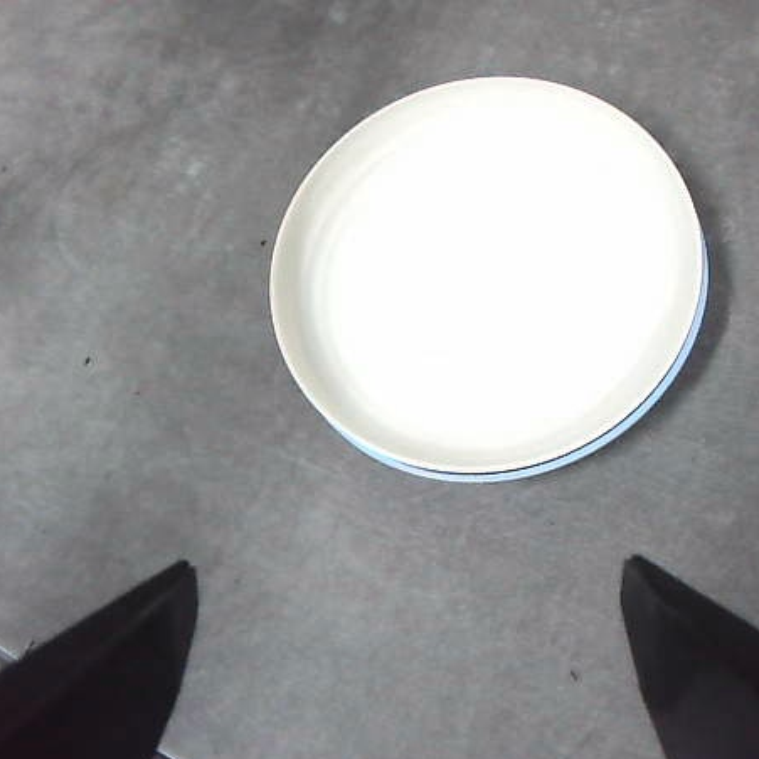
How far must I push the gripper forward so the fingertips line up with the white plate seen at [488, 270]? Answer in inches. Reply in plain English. 11.2 inches.
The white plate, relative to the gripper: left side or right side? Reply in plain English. Pretty sure it's right.
